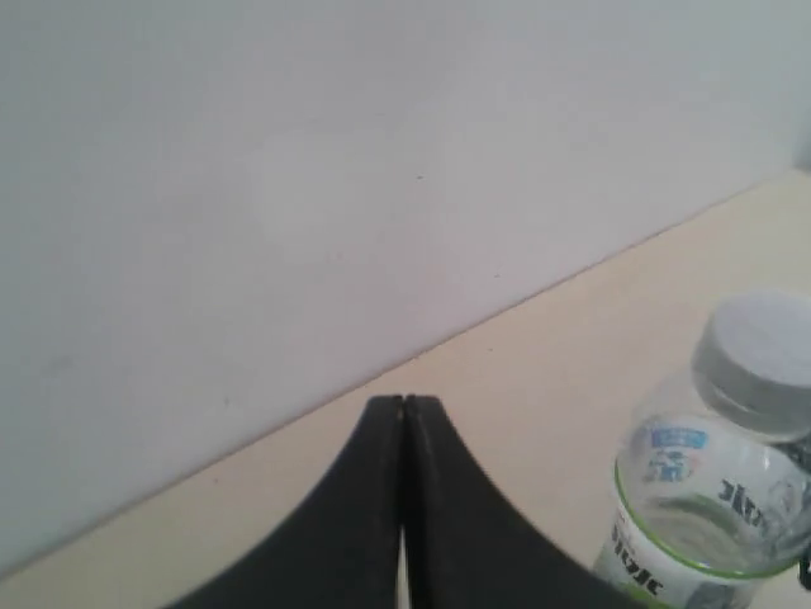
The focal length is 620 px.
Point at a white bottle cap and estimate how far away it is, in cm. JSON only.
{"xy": [753, 352], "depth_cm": 19.4}
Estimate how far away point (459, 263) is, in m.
0.50
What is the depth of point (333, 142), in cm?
36.6
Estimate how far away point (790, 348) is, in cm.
19.6
